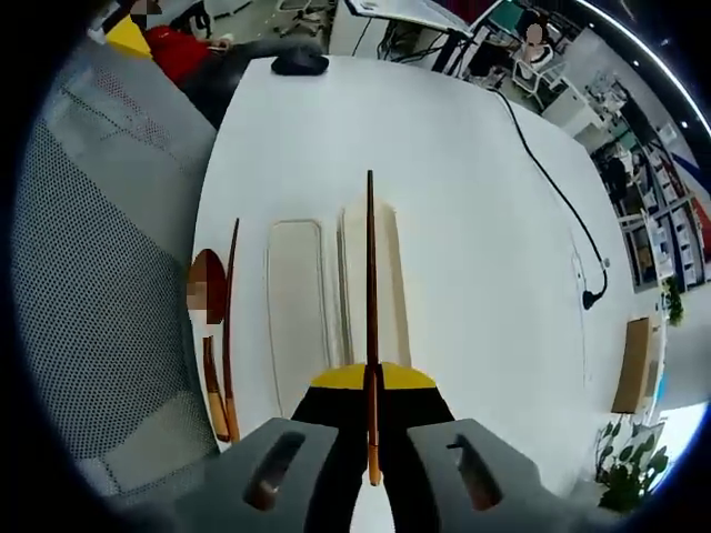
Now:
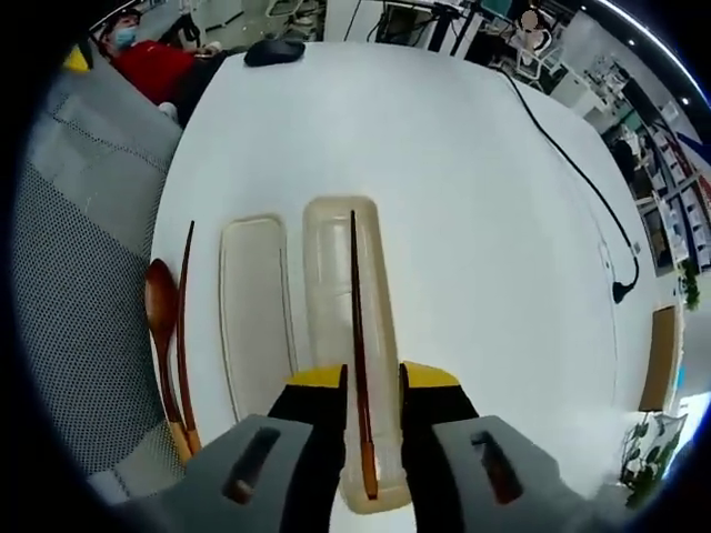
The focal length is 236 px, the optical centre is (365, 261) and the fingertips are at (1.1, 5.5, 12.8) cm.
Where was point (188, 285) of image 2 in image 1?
[234, 276]
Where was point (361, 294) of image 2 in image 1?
[377, 300]
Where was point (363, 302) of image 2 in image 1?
[380, 307]
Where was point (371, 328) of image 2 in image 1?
[390, 330]
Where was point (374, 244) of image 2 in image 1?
[393, 250]
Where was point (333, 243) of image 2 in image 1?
[363, 247]
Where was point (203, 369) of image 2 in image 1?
[246, 349]
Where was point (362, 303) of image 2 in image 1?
[378, 308]
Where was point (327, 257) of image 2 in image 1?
[357, 259]
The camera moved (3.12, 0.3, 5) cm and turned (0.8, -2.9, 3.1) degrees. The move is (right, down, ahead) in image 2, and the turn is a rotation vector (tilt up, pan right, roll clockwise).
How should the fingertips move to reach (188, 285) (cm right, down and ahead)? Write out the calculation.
In image 1: (234, 276)
Lens distortion: too large to triangulate
Estimated depth ≈ 14.8 cm
Right of the camera ≈ -14.1 cm
Down from the camera ≈ 2.0 cm
Offset = (right, down, depth) - fingertips = (-14.1, 2.0, 14.8) - (1.1, 5.5, 12.8) = (-15.2, -3.5, 2.0) cm
Would closing now pinch that exact spot? no
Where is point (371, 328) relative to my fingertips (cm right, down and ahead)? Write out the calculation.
In image 1: (390, 330)
Lens distortion: small
With the camera's turn undone = (390, 330) rotated by (-0.8, 2.9, -3.1) degrees = (406, 332)
Parallax in x = 406 - 371 = 35 px
Pixels from centre = 406 - 365 = 41 px
Depth = (focal length * move right - pixels from centre * move ahead) / parallax = (236 * 3.12 - 41 * 5) / 35 = (736.32 - 205) / 35 = 531.32 / 35 = 15.2 cm
Right of the camera = (x - centre x) * depth / focal length = (371 - 365) * 15.2 / 236 = 0.4 cm
Down from the camera = (y - centre y) * depth / focal length = (328 - 261) * 15.2 / 236 = 4.3 cm
Offset = (right, down, depth) - fingertips = (0.4, 4.3, 15.2) - (1.1, 5.5, 12.8) = (-0.7, -1.2, 2.4) cm
Would closing now pinch that exact spot? no
